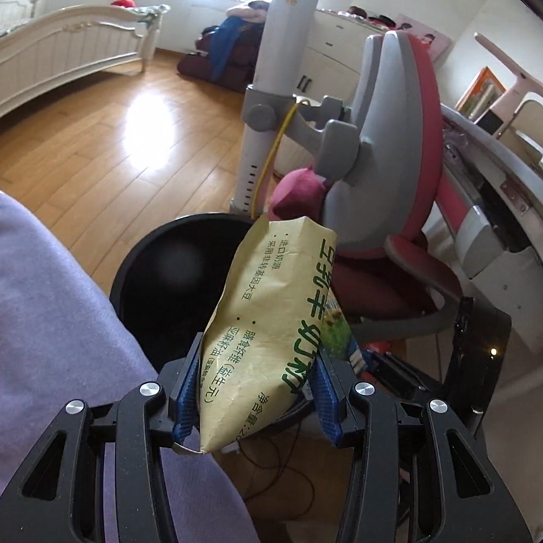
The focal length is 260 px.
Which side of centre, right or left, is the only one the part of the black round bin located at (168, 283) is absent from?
right
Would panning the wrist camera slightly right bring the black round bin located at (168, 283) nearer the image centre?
no
